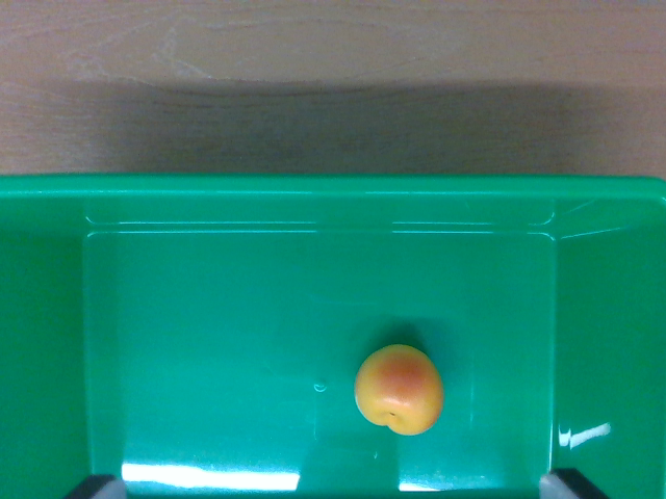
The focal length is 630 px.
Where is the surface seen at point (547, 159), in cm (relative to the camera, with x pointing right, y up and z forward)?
(15.3, 7.1, 46.6)

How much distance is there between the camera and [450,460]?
47.8 centimetres

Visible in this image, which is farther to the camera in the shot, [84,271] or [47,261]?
[84,271]

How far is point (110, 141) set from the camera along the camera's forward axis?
1.539 ft

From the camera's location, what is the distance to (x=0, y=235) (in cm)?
38.6

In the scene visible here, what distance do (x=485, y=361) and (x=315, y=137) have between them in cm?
20.8

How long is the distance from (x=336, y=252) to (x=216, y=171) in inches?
4.20

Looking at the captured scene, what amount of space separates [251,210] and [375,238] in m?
0.103

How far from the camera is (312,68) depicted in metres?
0.463

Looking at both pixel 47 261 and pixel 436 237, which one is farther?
pixel 436 237

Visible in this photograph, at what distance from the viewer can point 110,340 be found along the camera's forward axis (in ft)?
1.558

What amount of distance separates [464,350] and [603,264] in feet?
0.388

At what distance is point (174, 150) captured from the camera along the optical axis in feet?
1.537

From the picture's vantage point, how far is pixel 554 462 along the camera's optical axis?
477 mm

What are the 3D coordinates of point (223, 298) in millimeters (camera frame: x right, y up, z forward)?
(-85, -31, 472)

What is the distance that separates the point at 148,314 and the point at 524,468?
0.303 metres

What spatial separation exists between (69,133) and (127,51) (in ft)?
0.241

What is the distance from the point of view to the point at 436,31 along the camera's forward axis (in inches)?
18.10

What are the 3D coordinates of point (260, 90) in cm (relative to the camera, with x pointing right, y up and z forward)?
(-5.6, 12.1, 46.4)

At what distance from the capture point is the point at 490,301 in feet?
1.543

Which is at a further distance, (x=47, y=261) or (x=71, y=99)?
(x=71, y=99)
